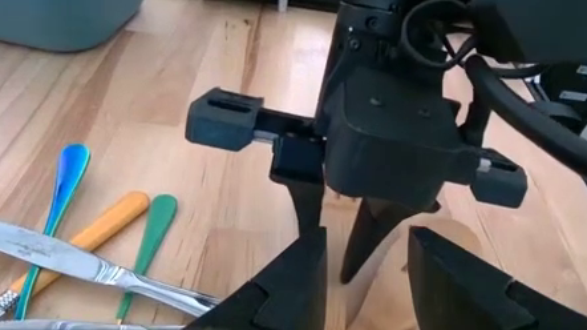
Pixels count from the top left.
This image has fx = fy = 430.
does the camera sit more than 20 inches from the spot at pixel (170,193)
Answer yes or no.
no
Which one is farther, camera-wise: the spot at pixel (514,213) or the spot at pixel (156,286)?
spot at pixel (514,213)
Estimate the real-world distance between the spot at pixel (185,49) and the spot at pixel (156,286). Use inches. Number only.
11.5
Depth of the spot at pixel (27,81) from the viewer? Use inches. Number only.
15.8
